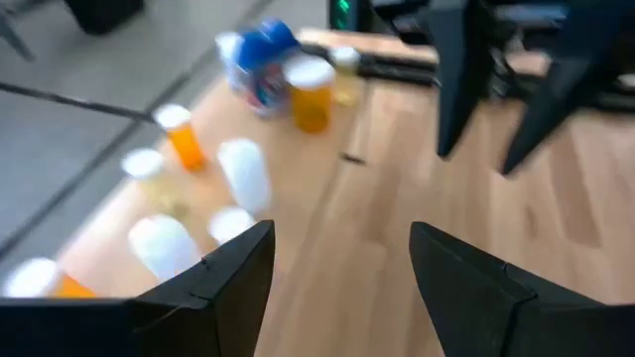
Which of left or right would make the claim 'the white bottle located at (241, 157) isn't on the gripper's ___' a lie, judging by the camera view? left
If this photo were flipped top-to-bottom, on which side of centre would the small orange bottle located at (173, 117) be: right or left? left
